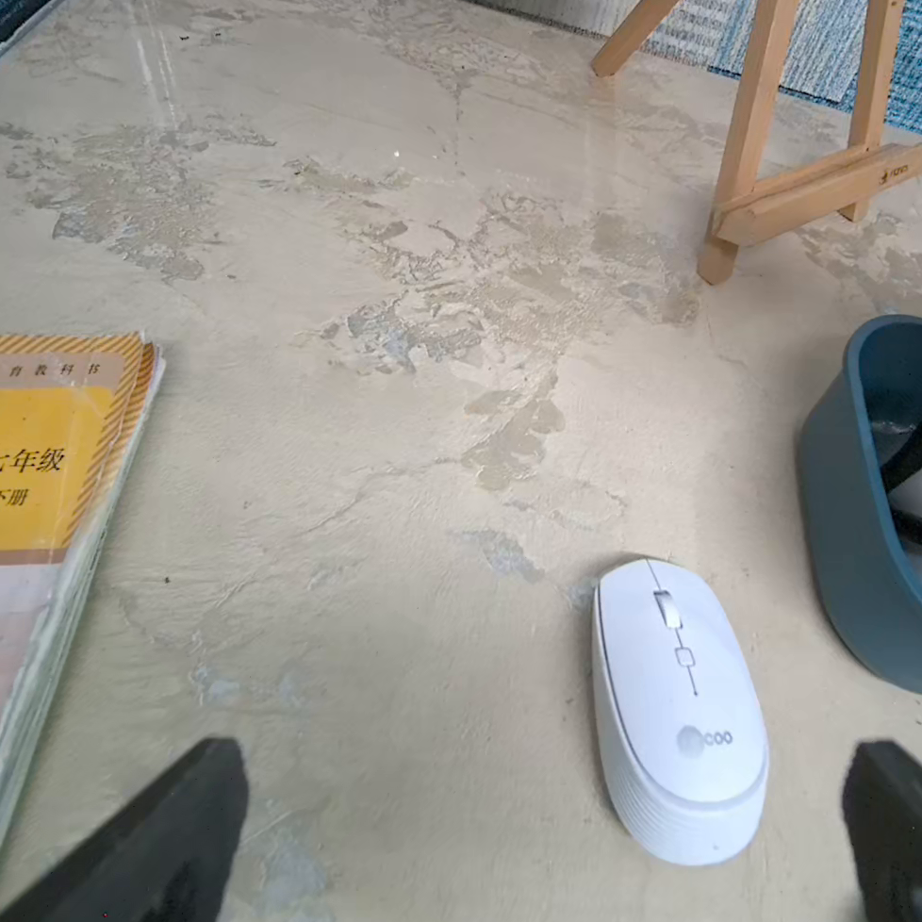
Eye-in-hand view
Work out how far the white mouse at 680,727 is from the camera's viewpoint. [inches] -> about 8.3 in
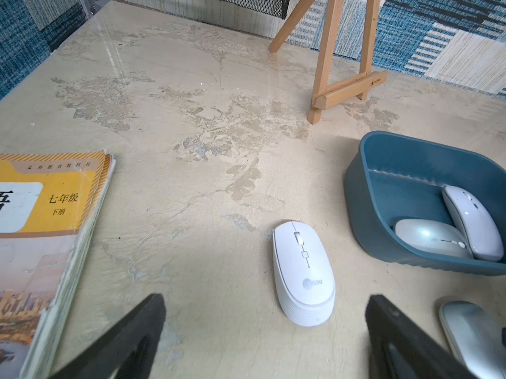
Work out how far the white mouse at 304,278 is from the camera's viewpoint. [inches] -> about 7.9 in
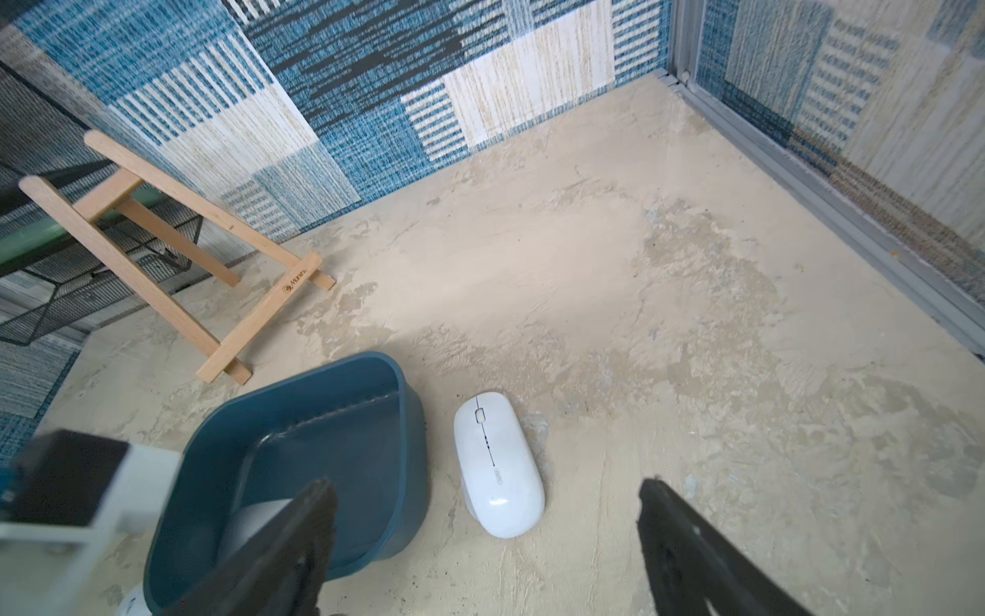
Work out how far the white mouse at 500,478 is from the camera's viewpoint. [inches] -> about 10.6 in
